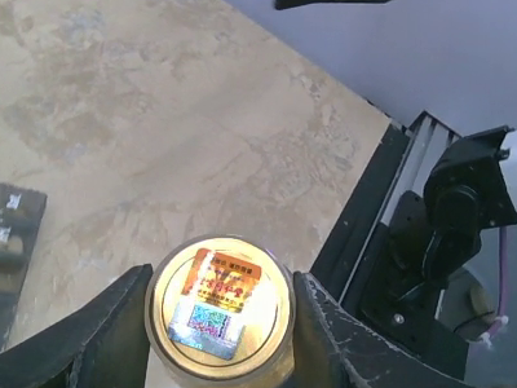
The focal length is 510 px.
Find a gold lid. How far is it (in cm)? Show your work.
Location: (220, 295)
Endpoints: (145, 319), (292, 319)
Size in the image = 292 − 145 = 147 px
Real size ≈ 3.8 cm
Distance from the camera = focal length × real size / size in the image = 510 × 3.8 / 147 = 13.2 cm
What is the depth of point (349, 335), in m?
0.097
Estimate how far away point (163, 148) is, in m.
0.476
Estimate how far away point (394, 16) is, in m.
0.664
